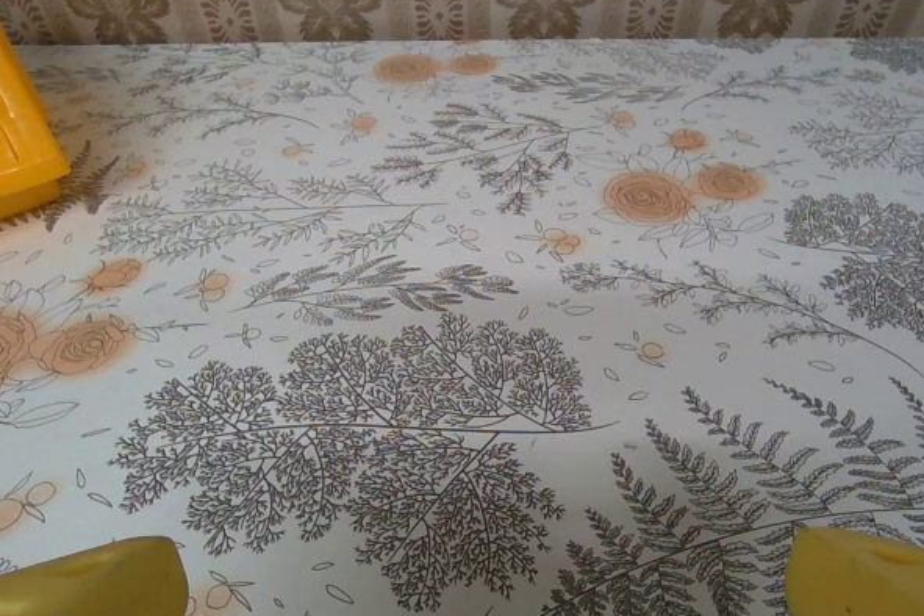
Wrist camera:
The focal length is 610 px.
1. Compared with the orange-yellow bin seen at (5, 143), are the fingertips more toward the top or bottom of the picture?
bottom
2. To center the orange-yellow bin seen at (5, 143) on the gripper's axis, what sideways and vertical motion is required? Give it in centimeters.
left by 20.0 centimeters and up by 3.5 centimeters
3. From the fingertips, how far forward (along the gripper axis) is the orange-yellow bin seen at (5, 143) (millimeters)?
196 millimeters
